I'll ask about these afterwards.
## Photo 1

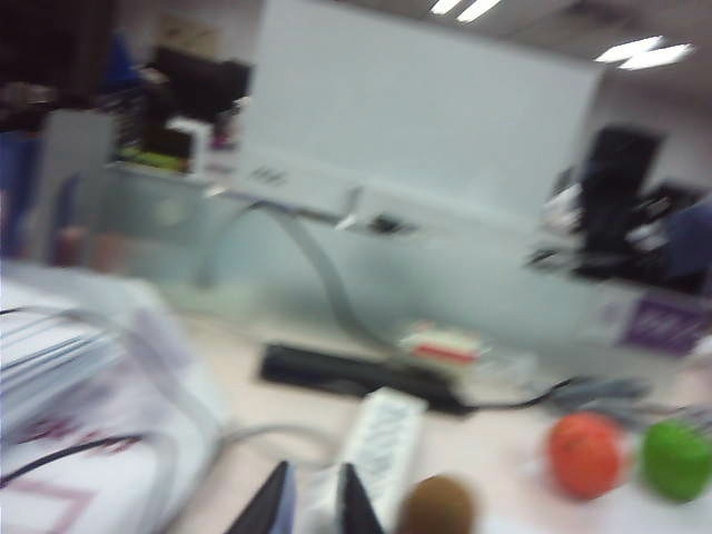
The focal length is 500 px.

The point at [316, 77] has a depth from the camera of 82.5 cm.
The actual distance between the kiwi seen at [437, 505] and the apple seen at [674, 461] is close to 30.9 cm.
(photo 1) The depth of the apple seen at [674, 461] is 52.6 cm.
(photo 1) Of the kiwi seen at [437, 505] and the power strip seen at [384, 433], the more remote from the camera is the power strip.
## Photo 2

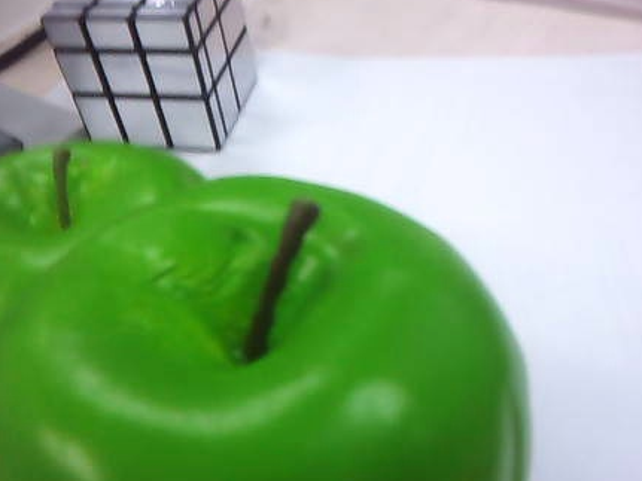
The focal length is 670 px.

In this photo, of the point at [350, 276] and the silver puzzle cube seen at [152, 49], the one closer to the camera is the point at [350, 276].
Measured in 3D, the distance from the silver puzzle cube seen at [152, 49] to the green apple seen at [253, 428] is 20.8 cm.
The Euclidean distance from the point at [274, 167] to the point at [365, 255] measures 17.9 cm.
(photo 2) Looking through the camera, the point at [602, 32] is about 31.4 cm away.
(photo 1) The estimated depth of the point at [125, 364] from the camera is 45.6 cm.
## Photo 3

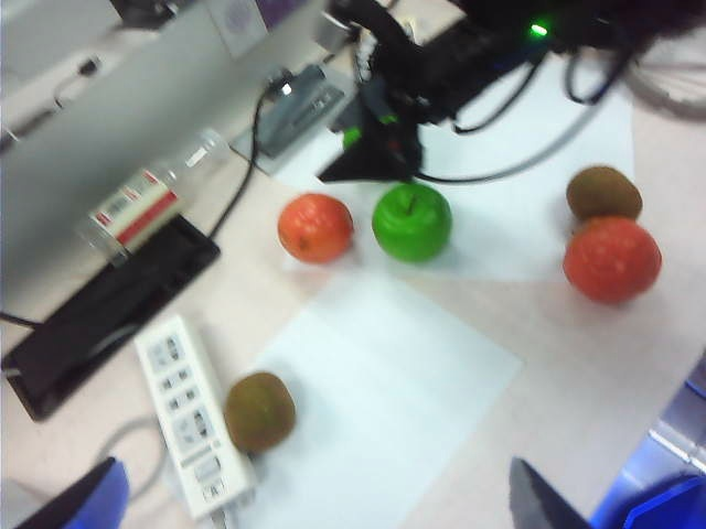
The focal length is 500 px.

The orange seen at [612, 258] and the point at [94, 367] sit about 52.8 cm from each other.
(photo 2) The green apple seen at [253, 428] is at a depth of 6.9 cm.
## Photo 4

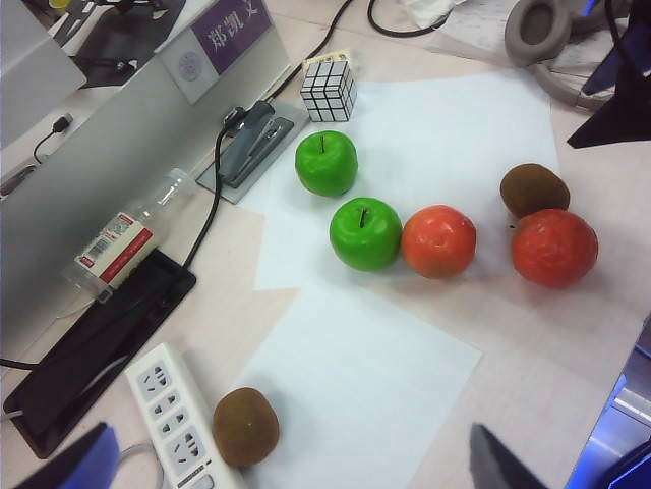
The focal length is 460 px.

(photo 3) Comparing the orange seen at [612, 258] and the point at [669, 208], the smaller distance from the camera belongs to the orange seen at [612, 258].
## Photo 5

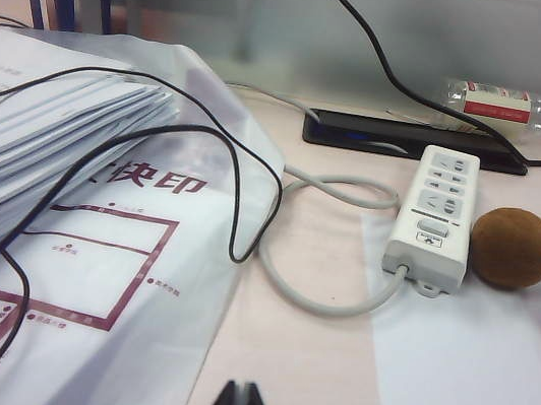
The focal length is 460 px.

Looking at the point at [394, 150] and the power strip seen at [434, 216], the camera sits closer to the power strip seen at [434, 216].
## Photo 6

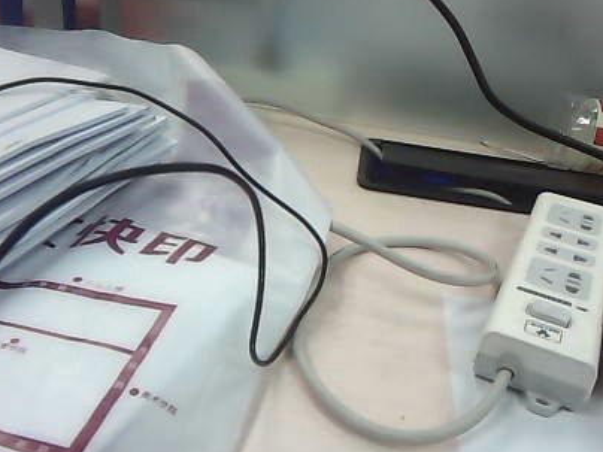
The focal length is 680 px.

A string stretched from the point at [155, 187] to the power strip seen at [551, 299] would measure 24.2 cm.
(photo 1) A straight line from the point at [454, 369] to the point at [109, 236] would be 48.4 cm long.
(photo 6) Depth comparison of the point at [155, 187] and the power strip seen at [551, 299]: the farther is the point at [155, 187].
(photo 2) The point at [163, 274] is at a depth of 8.9 cm.
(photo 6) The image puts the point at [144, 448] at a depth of 26.2 cm.
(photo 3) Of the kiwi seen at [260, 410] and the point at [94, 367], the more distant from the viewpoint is the point at [94, 367].
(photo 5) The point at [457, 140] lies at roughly 56.4 cm from the camera.
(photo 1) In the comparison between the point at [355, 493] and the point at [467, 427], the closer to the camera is the point at [355, 493].
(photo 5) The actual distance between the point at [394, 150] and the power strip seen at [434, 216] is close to 19.3 cm.
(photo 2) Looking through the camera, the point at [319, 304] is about 8.5 cm away.
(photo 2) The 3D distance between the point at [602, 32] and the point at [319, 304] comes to 28.3 cm.
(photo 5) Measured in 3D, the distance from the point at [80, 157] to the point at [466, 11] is 49.9 cm.
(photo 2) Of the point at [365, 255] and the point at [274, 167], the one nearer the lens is the point at [365, 255].
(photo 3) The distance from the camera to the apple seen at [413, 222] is 47.4 cm.
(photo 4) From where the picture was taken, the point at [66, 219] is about 58.6 cm away.
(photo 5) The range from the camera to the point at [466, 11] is 57.8 cm.
